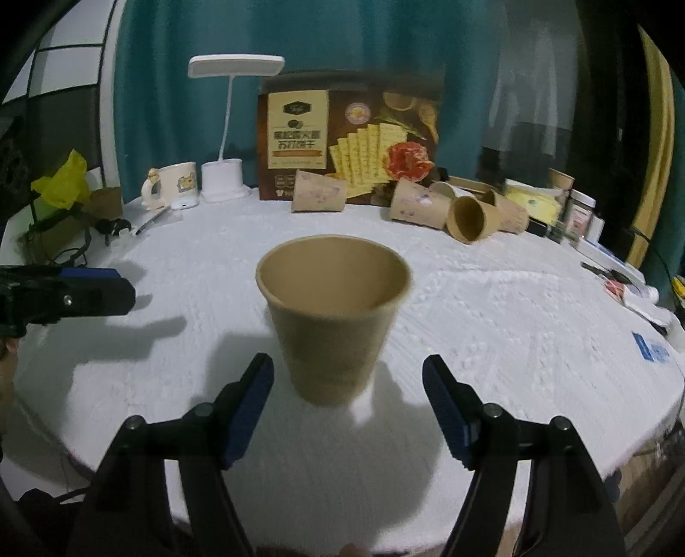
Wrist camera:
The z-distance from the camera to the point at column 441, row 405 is 8.9 cm.
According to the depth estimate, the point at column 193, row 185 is 48.0 cm from the camera.
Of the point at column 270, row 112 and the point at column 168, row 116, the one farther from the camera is the point at column 168, row 116.
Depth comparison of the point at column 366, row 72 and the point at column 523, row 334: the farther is the point at column 366, row 72.
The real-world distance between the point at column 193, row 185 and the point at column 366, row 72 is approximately 42.6 cm.
